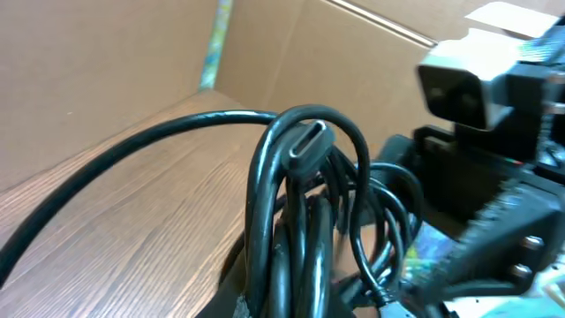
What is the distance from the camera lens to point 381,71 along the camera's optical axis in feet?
2.782

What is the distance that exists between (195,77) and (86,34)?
44.0 cm

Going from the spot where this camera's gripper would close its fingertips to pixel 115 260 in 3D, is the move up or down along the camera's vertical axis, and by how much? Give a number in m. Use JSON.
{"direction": "down", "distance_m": 0.142}

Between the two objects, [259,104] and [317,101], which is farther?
[259,104]

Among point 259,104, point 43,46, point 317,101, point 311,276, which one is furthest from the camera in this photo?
point 259,104

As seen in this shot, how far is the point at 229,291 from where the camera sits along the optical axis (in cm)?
6.4

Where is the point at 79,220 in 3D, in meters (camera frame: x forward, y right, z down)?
(0.527, -0.377, 0.113)

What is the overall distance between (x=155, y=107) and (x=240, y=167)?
1.011 feet

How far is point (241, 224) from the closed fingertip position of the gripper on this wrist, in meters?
0.573

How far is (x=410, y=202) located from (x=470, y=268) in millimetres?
61

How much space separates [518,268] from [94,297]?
0.536 m

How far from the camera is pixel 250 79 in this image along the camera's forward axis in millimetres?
1009

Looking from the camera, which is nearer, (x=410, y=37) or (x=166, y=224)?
(x=166, y=224)

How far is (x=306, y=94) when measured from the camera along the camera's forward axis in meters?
0.961

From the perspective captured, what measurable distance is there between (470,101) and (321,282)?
0.447 ft

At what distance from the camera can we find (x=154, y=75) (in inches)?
29.76

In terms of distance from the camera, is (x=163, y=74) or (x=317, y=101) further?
(x=317, y=101)

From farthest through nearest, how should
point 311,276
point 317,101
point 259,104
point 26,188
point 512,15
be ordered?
point 259,104 > point 317,101 > point 512,15 > point 26,188 > point 311,276

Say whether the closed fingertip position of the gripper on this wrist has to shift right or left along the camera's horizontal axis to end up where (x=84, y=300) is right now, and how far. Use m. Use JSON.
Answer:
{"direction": "left", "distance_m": 0.305}

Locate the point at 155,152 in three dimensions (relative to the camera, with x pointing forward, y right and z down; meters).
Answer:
(0.726, -0.324, -0.018)

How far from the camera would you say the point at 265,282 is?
0.235 feet

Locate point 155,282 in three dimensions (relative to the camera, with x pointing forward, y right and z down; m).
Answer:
(0.492, -0.221, 0.212)

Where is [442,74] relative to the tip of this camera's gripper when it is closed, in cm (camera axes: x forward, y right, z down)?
(5.6, 8.6, -7.9)

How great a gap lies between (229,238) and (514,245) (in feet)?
1.757

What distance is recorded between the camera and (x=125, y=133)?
742 mm

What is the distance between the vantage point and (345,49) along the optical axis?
853 mm

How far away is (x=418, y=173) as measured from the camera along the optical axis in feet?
0.684
